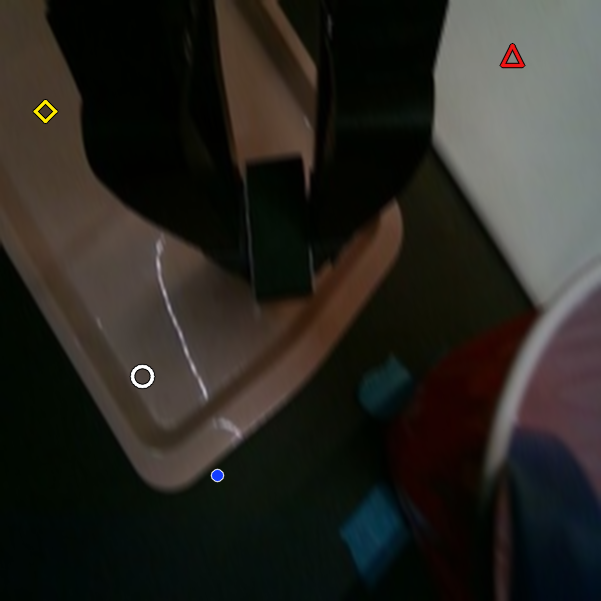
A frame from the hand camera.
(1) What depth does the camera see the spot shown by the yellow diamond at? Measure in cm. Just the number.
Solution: 17.0
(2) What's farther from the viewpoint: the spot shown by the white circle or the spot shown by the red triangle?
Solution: spot shown by the red triangle
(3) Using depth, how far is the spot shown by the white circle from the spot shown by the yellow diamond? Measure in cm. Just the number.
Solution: 10.4
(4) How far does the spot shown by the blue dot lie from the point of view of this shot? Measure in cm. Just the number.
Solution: 16.2
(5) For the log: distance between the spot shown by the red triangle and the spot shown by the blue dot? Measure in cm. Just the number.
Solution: 22.6
